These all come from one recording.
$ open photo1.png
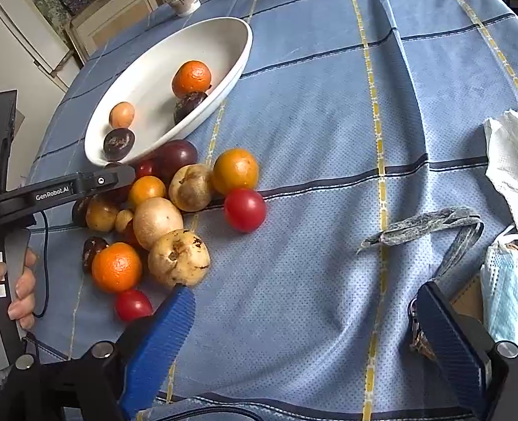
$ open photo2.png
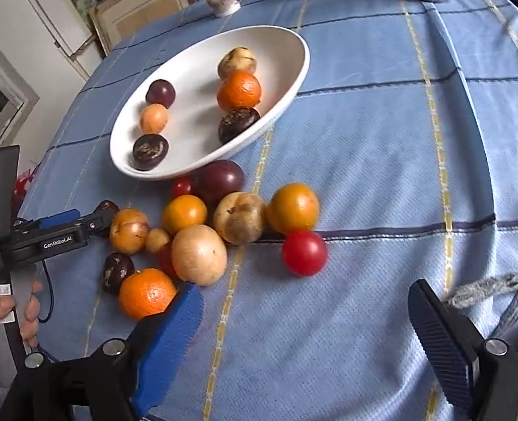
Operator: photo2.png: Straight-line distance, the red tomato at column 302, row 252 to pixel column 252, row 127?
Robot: 0.115 m
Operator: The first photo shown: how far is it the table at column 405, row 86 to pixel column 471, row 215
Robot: 0.126 m
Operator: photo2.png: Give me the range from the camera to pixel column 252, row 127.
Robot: 0.252 m
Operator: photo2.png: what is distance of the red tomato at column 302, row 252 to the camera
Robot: 0.197 m
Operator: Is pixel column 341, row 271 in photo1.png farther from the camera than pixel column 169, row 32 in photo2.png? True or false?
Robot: False
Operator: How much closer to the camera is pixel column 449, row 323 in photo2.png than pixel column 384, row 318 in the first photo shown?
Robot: 0.083 m
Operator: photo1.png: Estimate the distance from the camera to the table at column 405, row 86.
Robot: 0.224 m
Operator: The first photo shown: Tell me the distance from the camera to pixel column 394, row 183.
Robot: 0.198 m
